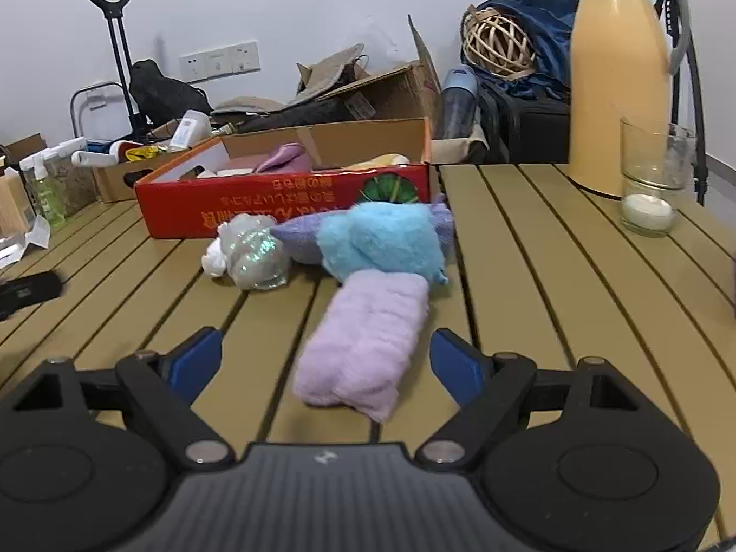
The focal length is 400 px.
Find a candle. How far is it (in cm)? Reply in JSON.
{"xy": [643, 210], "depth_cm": 30.4}
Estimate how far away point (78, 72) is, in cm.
116.0
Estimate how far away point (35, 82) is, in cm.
119.0
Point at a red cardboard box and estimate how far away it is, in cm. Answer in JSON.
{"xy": [180, 208], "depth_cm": 42.2}
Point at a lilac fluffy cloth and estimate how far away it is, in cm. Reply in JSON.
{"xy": [354, 359], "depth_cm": 19.6}
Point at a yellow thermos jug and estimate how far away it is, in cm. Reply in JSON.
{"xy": [622, 66], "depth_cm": 32.2}
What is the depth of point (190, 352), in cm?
11.1
